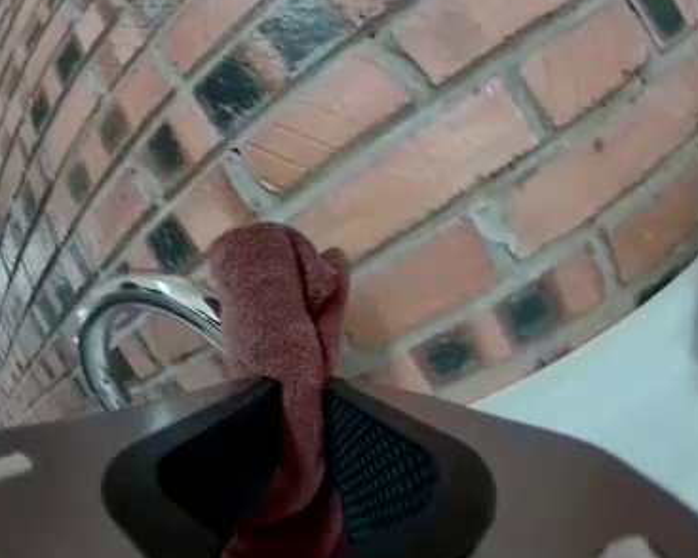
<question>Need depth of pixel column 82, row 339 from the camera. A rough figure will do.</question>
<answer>14 cm</answer>
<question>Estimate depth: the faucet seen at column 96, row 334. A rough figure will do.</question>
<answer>14 cm</answer>
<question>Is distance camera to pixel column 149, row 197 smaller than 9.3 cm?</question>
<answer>no</answer>
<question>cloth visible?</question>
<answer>yes</answer>
